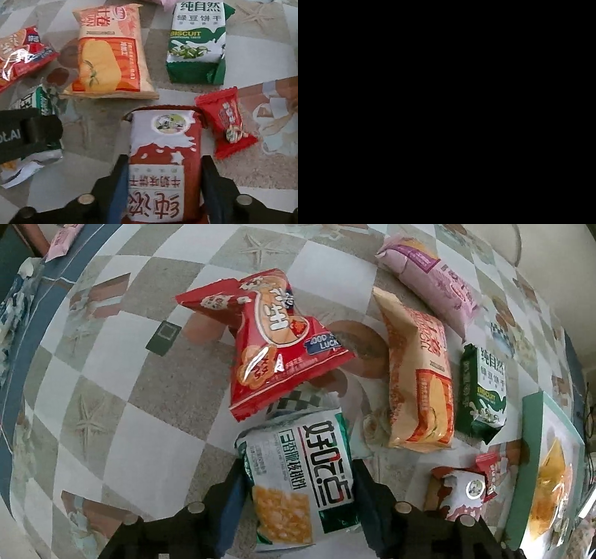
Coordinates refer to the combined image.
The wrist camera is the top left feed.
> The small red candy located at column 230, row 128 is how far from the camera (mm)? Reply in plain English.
The camera sees the small red candy located at column 230, row 128 at a depth of 121 mm.
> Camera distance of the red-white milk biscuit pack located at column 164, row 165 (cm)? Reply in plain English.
The camera is separated from the red-white milk biscuit pack located at column 164, row 165 by 10.6 cm.
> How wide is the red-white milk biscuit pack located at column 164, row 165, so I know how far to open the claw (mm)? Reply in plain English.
Edge to edge, the red-white milk biscuit pack located at column 164, row 165 spans 38 mm.
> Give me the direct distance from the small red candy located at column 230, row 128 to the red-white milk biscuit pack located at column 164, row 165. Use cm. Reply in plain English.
The red-white milk biscuit pack located at column 164, row 165 lies at a distance from the small red candy located at column 230, row 128 of about 4.6 cm.
